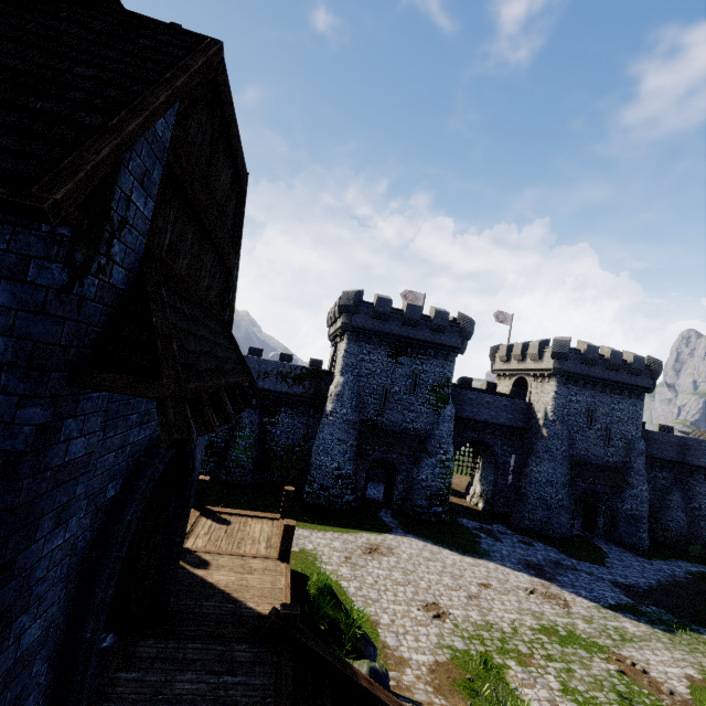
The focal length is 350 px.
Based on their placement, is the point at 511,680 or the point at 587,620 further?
the point at 587,620

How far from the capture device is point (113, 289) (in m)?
3.03

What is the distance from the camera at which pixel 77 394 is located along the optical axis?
111 inches

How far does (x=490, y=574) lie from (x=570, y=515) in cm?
1669

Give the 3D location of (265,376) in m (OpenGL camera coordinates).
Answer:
(-7.50, -2.03, -30.20)

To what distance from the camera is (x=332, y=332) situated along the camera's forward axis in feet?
115

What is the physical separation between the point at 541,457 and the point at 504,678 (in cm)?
2293

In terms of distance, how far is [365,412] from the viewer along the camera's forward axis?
2898 centimetres

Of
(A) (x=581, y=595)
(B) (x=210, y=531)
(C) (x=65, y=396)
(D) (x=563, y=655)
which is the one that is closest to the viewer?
(C) (x=65, y=396)

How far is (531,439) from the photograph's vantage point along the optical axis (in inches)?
1344

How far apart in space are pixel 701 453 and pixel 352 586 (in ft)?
125

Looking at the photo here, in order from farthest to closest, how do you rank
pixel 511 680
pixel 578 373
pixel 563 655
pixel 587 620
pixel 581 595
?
1. pixel 578 373
2. pixel 581 595
3. pixel 587 620
4. pixel 563 655
5. pixel 511 680

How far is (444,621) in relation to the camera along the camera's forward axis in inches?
590

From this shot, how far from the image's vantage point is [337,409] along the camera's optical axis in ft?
91.8

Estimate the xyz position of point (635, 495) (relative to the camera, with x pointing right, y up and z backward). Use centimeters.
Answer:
(2580, -1303, -3219)

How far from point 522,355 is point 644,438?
14.5 metres

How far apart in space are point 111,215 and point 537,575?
88.3 feet

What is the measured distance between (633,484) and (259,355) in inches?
1452

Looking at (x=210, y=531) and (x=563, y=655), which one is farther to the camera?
(x=563, y=655)

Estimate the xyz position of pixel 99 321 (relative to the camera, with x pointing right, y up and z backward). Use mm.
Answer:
(-2097, 260, -2924)

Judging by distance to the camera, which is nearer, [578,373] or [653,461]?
[578,373]

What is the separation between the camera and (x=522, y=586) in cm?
1938

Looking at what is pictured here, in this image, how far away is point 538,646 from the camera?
47.5ft
